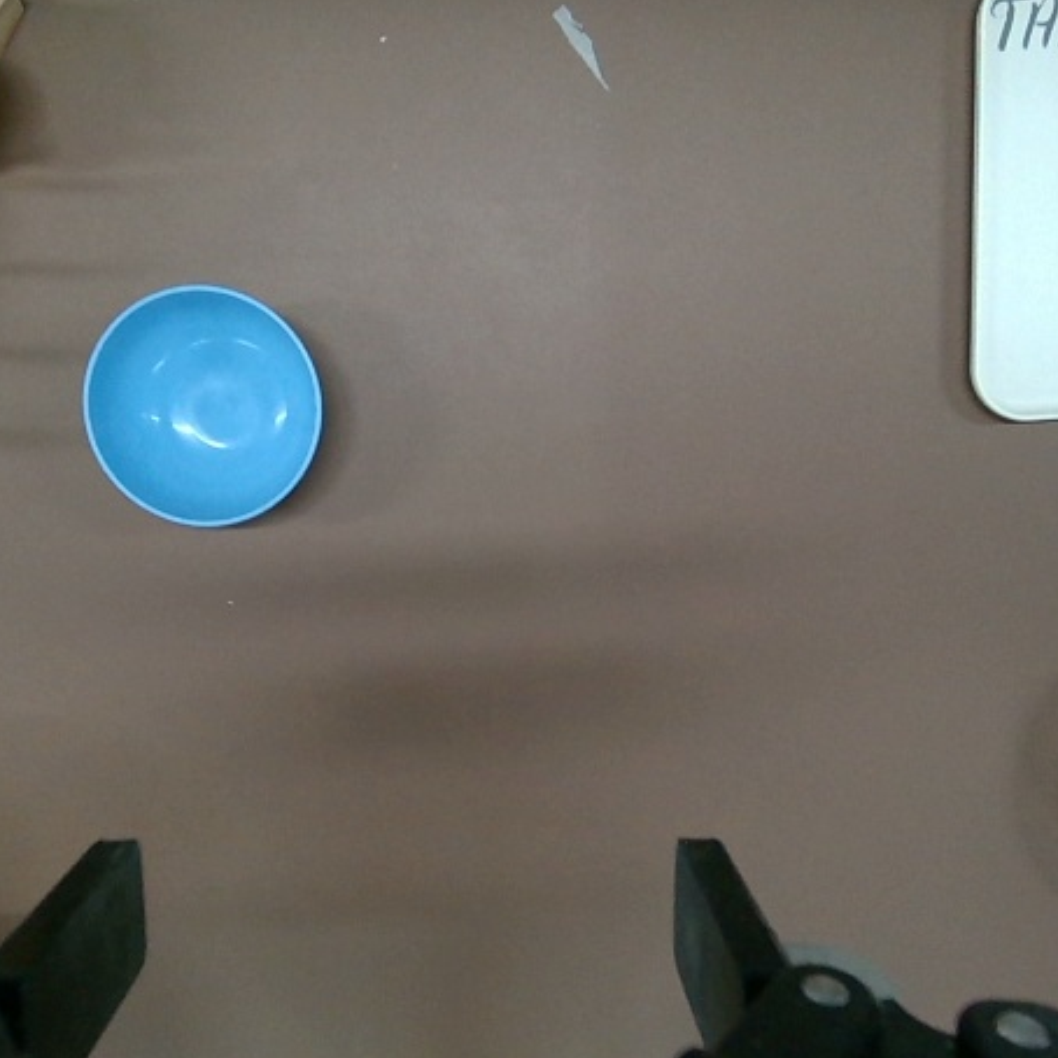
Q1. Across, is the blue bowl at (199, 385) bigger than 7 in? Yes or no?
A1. No

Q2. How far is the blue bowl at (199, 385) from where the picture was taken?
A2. Approximately 537 mm

